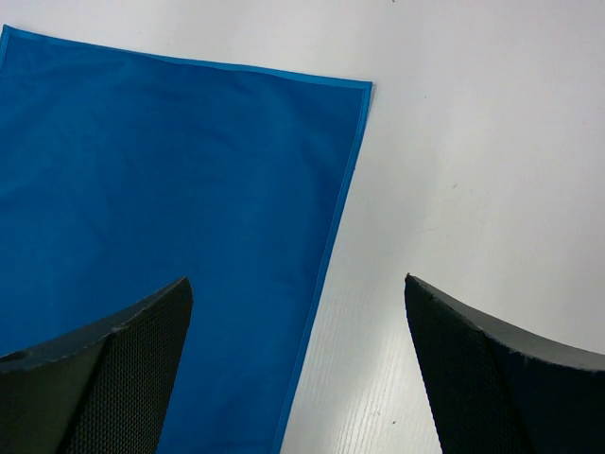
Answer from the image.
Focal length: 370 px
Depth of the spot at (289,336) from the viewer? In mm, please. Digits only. 376
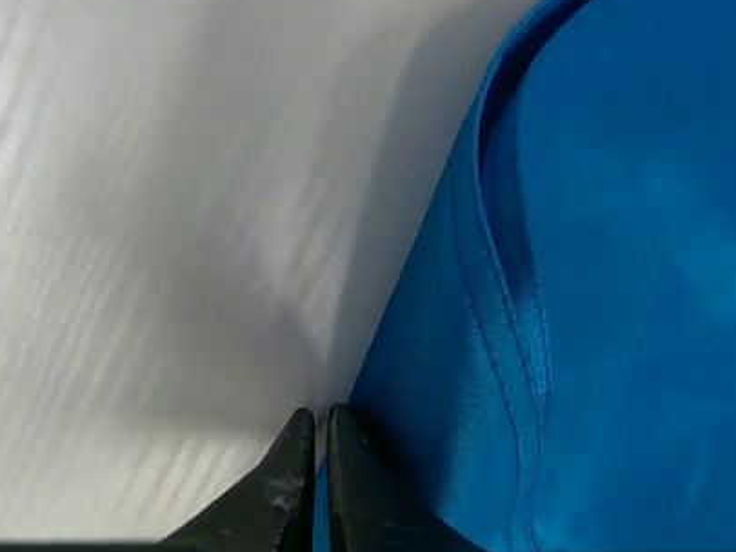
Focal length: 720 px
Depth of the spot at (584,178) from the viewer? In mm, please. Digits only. 135
